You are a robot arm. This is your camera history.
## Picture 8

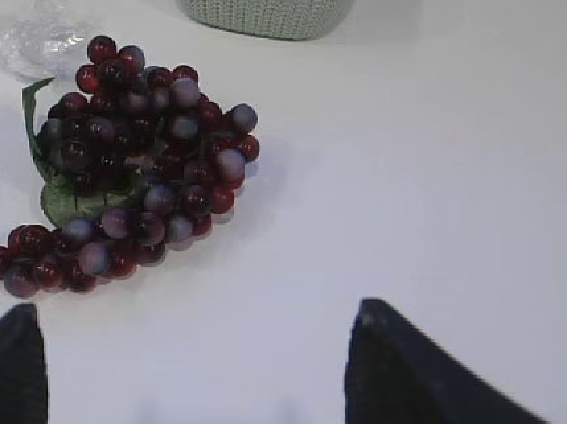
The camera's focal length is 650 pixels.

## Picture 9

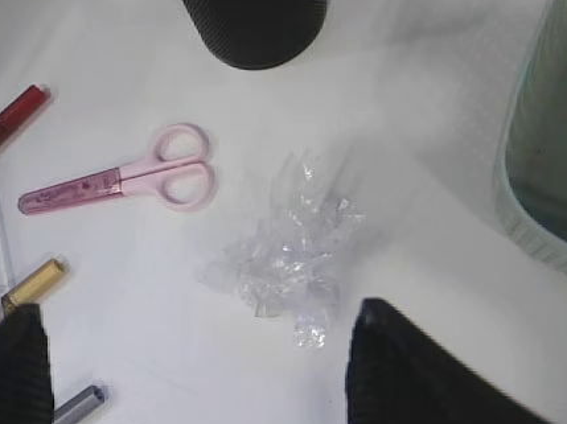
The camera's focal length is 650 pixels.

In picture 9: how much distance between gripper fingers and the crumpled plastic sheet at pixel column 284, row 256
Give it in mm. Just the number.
237
